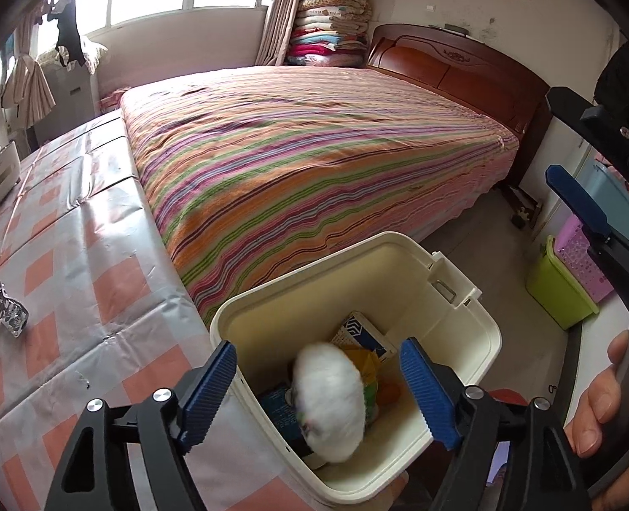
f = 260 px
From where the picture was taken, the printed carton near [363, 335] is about 31.6 centimeters away.
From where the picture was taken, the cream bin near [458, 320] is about 22.8 centimeters away.
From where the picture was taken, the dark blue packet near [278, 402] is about 24.8 centimeters away.
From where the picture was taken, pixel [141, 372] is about 13.9 centimeters away.
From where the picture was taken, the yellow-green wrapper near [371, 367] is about 28.1 centimeters away.
